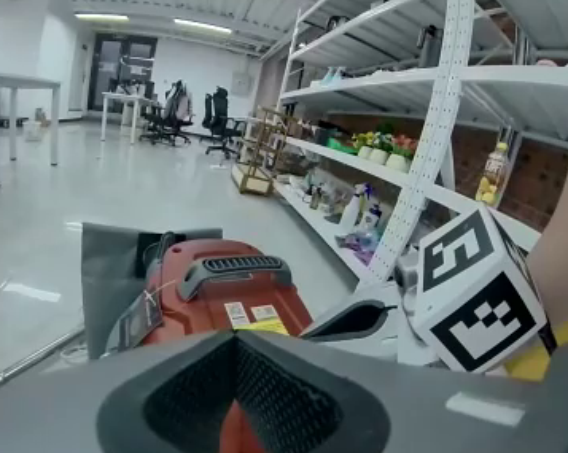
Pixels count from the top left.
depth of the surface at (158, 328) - 0.22m.
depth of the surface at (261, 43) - 4.66m.
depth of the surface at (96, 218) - 1.07m.
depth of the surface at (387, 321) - 0.19m.
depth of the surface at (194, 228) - 1.35m.
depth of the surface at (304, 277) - 1.23m.
